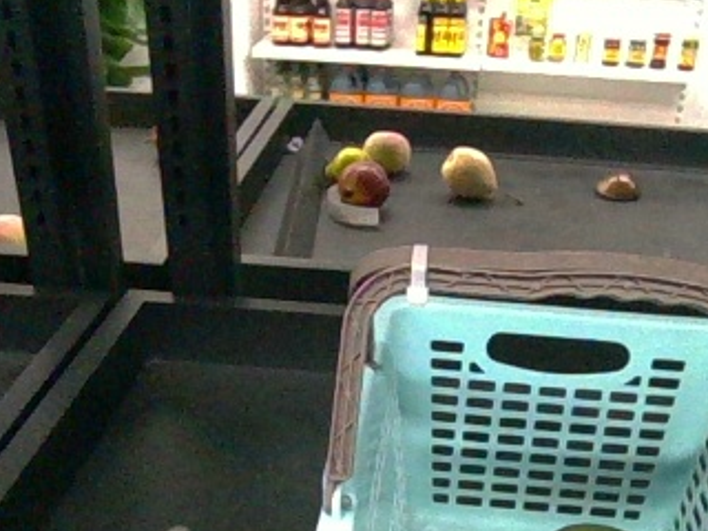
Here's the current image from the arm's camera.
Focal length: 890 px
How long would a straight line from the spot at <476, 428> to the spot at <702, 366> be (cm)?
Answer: About 17 cm.
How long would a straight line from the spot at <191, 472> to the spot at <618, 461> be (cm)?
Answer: About 37 cm.
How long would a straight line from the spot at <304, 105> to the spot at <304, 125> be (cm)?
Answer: About 4 cm.
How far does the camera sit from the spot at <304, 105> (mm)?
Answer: About 1737 mm.
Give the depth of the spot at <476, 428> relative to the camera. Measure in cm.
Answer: About 68 cm.
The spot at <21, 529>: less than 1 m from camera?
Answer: Yes.
